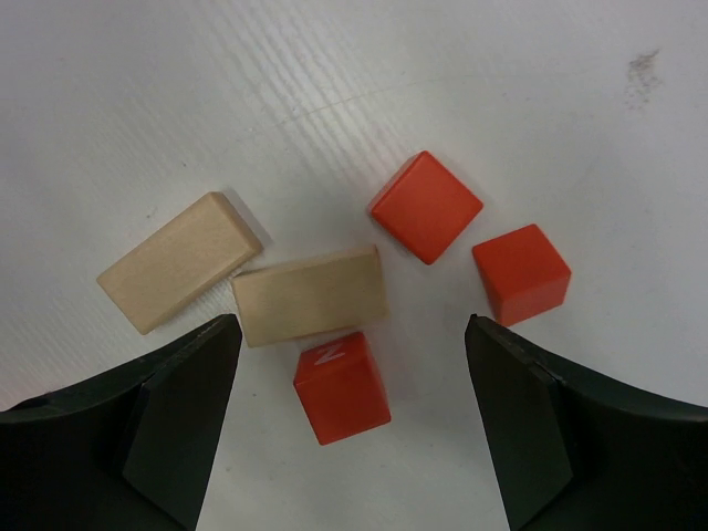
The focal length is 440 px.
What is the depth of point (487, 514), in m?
0.206
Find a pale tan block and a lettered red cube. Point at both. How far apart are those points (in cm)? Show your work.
Pale tan block: pixel (193, 253), depth ≈ 17.0 cm
Lettered red cube: pixel (340, 389), depth ≈ 16.3 cm
Offset in the image plane ≈ 7.7 cm
Depth offset = 17.0 - 16.3 = 0.7 cm
Total distance = √(offset in the image plane² + depth offset²) = √(7.7² + 0.7²) = 7.7 cm
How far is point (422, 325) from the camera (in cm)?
19.0
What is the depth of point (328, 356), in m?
0.174
